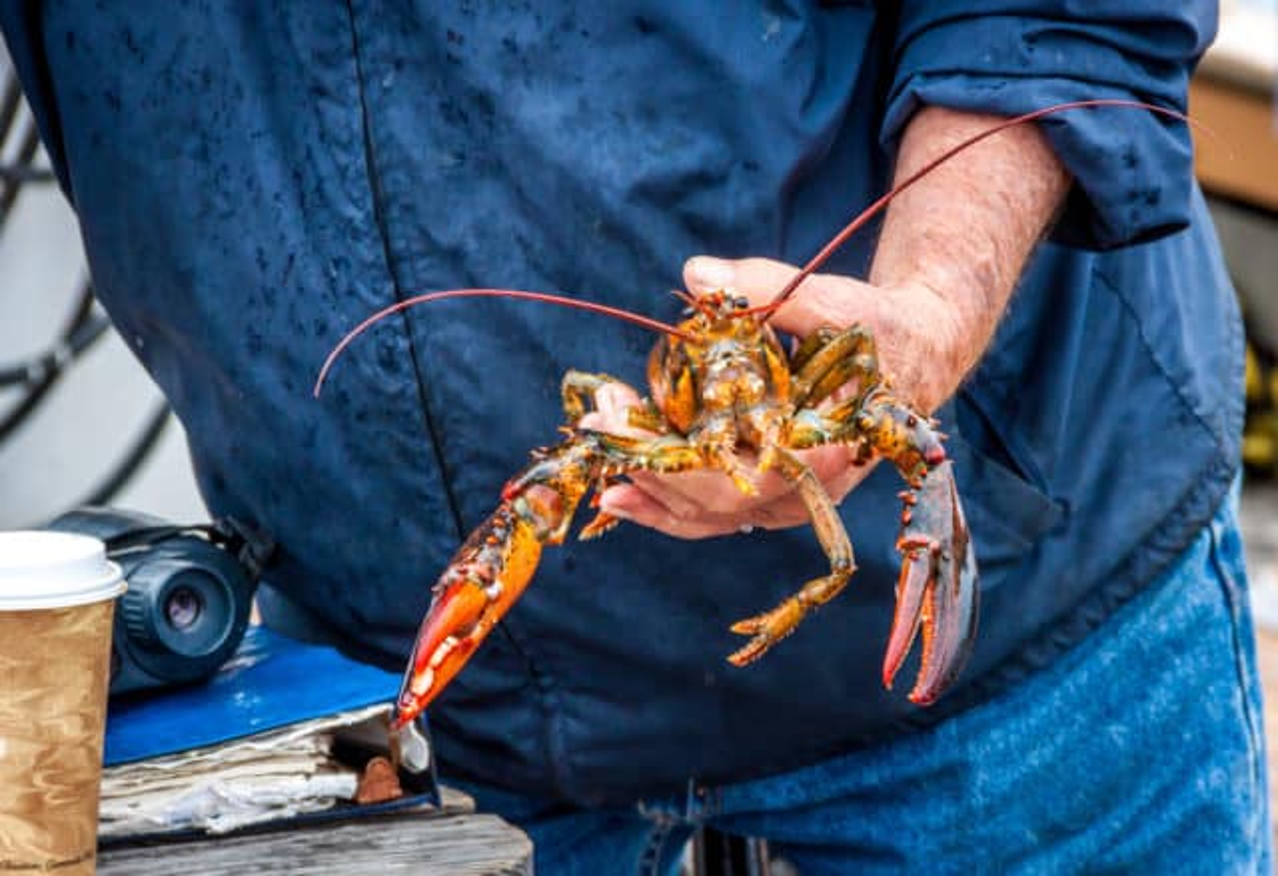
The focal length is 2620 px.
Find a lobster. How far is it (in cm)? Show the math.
Pixel: (711, 430)
Edges: (442, 573), (1185, 118)
Span in the image = √((1185 - 442)² + (573 - 118)²) = 871 px
Physical span ≈ 36.0 cm
Depth = focal length × physical span / span in the image = 2620 × 36.0 / 871 = 108.3 cm
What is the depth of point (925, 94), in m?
1.18
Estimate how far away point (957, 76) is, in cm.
118.0
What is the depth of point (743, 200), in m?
1.21
